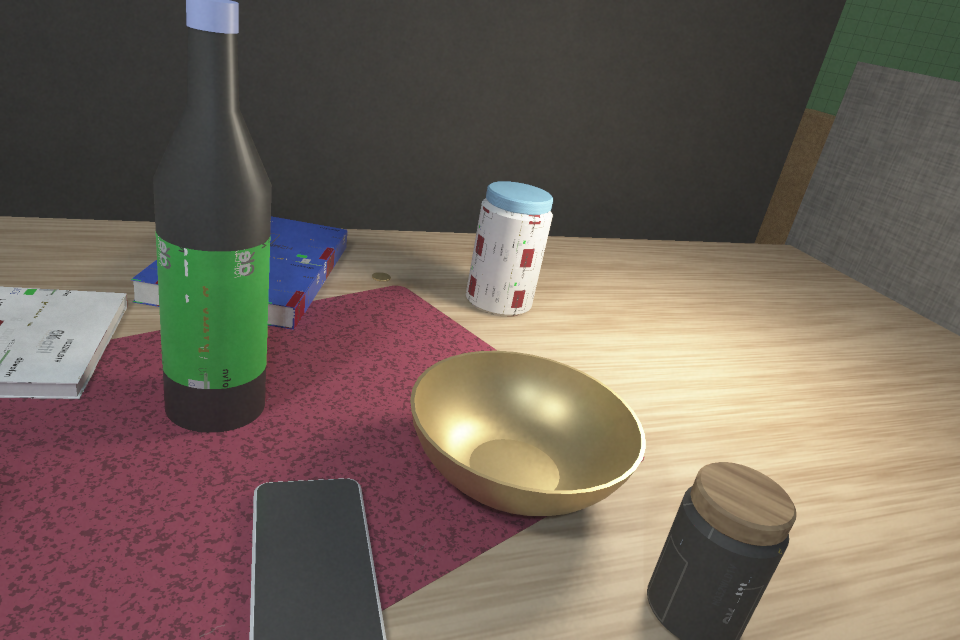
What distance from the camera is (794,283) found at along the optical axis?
1.065 metres

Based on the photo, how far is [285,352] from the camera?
2.063 ft

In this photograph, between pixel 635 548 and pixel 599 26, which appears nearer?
pixel 635 548

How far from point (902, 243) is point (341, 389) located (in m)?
0.938

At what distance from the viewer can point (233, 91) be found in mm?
428

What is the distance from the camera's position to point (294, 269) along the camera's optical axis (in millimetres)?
734

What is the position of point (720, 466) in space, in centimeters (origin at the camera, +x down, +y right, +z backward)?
(8.9, 14.7, -40.8)

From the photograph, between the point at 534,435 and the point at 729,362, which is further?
the point at 729,362

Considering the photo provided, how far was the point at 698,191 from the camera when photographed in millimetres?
1255

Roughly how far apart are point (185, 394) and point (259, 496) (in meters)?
0.105

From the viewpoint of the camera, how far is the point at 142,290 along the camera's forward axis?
2.159ft

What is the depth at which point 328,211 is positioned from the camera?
102.6 centimetres

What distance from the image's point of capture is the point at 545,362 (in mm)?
581

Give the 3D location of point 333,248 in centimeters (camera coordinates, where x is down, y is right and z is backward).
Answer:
(-8.6, -17.7, -80.5)

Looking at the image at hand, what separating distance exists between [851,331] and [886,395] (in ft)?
0.587

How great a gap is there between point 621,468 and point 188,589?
0.301 m

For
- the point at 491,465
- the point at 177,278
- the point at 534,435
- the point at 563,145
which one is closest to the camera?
the point at 177,278
